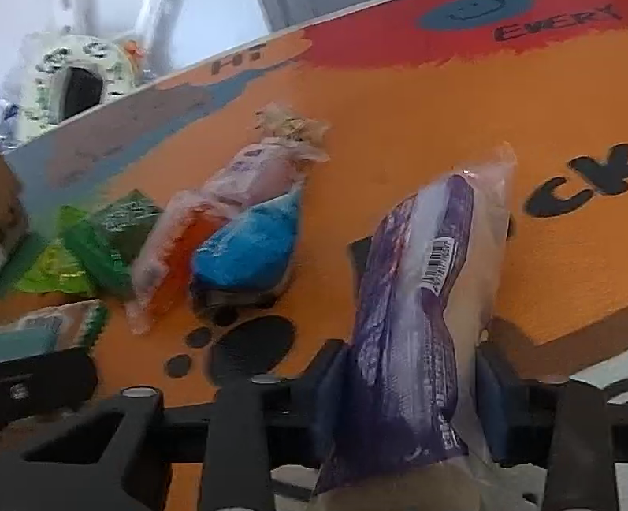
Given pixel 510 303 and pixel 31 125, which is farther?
pixel 31 125

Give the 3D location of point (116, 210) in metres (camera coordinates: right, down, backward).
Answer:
(-0.092, -0.019, -0.262)

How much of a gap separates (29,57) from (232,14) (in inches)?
26.43

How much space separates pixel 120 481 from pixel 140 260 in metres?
0.181

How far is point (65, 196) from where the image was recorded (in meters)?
0.396

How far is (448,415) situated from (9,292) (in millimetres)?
291

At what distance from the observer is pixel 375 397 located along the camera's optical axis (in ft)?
0.395

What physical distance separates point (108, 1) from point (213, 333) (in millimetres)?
1838

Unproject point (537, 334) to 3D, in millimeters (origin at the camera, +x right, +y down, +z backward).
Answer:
(67, 25, -168)

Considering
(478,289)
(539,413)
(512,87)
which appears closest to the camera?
(539,413)

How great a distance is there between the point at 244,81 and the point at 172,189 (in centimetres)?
15.2

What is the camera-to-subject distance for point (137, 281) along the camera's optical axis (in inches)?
9.35

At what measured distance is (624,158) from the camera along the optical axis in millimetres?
217

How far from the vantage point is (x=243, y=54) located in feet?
1.712

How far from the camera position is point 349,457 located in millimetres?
116

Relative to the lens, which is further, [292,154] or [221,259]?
[292,154]

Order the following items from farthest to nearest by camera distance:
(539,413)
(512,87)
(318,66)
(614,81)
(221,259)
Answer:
(318,66)
(512,87)
(614,81)
(221,259)
(539,413)

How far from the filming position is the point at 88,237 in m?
0.254

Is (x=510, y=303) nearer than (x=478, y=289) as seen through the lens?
No

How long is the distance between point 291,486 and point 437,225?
0.076m

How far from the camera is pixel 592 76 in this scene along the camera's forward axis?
277mm

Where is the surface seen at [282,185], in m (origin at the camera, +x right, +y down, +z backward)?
(-0.014, -0.030, -0.259)

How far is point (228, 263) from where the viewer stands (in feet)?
0.692
